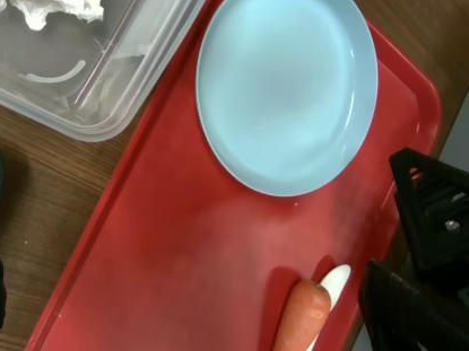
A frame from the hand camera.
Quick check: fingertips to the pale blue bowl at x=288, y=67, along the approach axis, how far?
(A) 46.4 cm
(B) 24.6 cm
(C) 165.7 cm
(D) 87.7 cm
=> (B)
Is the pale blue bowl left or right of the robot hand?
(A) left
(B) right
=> (B)
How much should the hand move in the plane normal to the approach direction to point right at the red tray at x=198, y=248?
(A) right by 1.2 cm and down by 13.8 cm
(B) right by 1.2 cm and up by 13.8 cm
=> (A)
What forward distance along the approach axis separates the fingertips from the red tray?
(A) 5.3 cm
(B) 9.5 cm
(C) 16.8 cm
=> (C)
